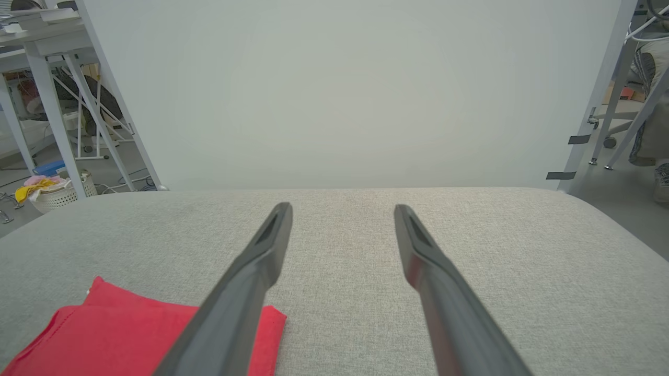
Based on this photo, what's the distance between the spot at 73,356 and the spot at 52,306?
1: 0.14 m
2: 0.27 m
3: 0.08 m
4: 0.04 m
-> 1
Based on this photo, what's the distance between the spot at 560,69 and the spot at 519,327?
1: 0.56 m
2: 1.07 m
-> 1
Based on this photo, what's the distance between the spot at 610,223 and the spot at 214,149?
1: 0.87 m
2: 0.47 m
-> 1
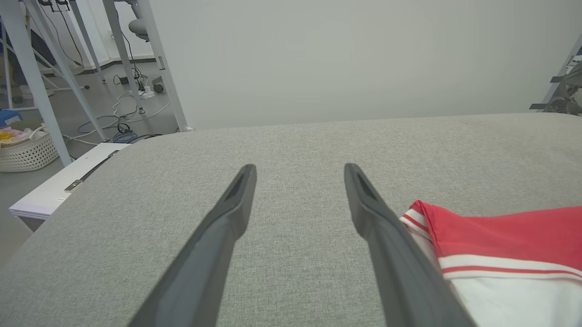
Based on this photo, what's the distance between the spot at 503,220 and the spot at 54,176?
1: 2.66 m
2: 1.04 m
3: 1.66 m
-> 2
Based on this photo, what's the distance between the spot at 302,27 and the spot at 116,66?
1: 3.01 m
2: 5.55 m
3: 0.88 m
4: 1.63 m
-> 1
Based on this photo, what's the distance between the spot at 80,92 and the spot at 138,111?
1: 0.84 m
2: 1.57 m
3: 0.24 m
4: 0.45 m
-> 4
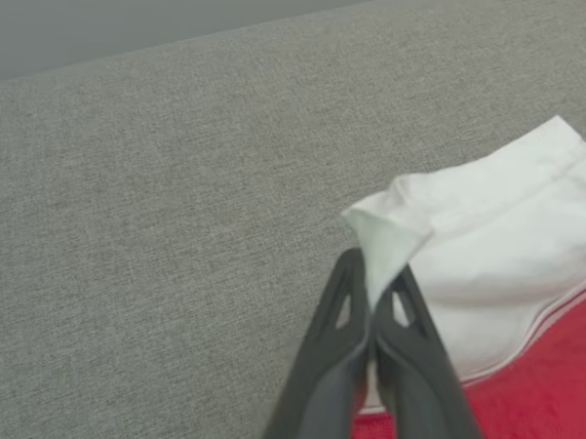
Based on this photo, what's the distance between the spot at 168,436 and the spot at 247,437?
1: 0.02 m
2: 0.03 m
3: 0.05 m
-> 2
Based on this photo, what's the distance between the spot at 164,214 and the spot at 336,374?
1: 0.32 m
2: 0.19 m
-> 2
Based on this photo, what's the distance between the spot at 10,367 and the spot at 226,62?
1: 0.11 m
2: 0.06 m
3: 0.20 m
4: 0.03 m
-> 3
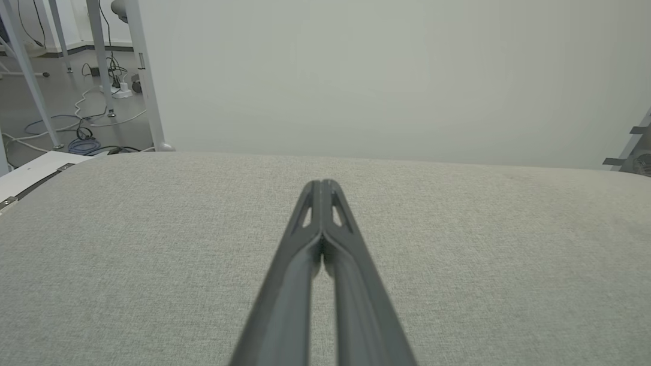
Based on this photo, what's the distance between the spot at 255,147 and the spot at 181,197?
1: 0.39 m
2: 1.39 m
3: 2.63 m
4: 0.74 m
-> 1
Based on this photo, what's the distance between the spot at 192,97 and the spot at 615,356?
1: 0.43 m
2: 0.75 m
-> 2
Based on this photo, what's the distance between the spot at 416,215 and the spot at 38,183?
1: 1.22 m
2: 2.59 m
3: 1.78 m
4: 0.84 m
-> 4
